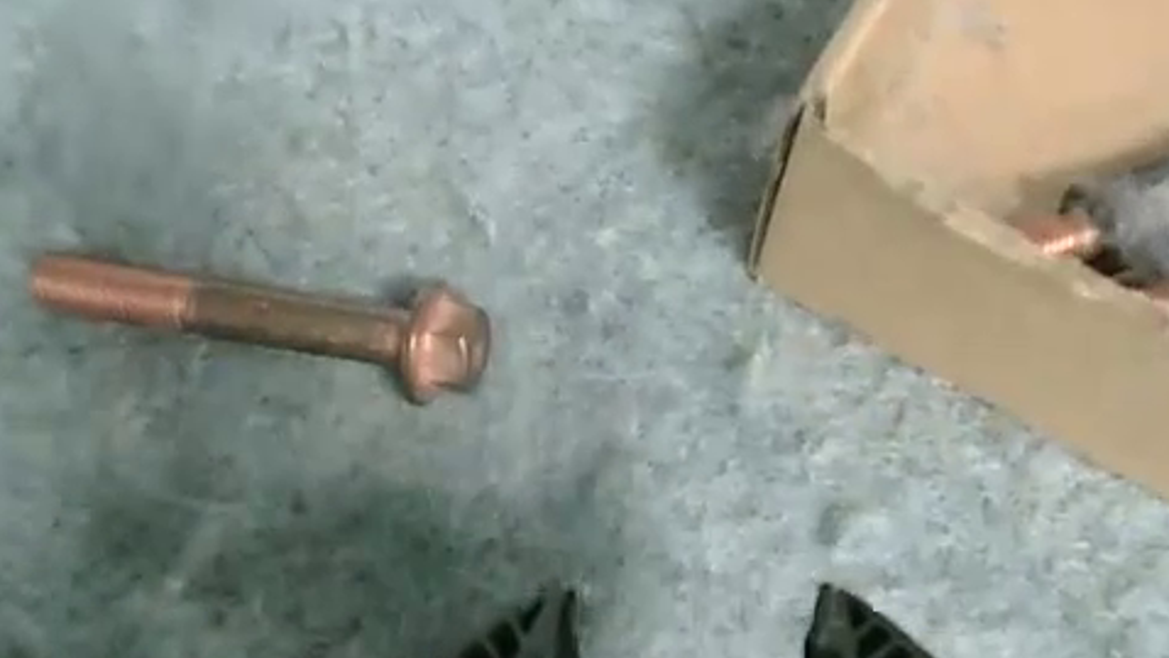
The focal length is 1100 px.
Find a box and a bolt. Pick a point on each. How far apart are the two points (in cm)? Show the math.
Box: at (1006, 319), depth ≈ 16.3 cm
Bolt: at (260, 314), depth ≈ 17.5 cm
Difference across the image ≈ 11.5 cm
Depth difference = 17.5 - 16.3 = 1.2 cm
Straight-line distance = √(difference across the image² + depth difference²) = √(11.5² + 1.2²) = 11.6 cm
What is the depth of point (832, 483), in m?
0.180
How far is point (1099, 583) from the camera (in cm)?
17.8
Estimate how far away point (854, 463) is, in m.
0.182
